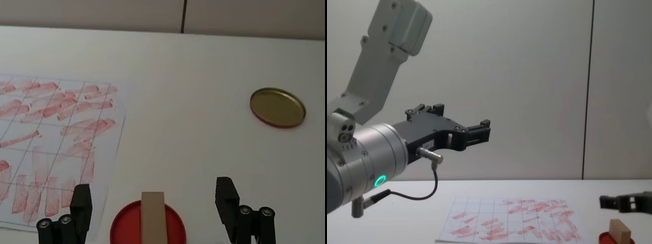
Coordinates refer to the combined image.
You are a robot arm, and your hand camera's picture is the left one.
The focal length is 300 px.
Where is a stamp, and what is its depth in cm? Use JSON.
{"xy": [153, 221], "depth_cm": 22.6}
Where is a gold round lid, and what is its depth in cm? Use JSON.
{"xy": [276, 108], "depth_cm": 36.2}
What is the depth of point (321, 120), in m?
0.355
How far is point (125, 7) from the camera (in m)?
0.454
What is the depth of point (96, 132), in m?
0.331
